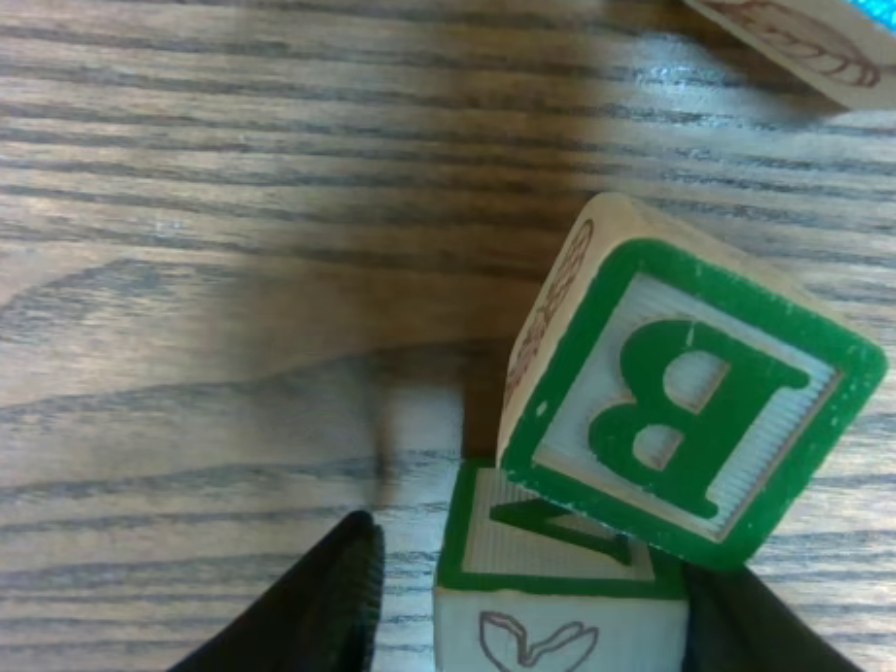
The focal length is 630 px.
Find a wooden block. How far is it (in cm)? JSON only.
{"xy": [560, 601], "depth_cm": 7.1}
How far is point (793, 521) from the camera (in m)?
0.101
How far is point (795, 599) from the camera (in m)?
0.106
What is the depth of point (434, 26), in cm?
8.0
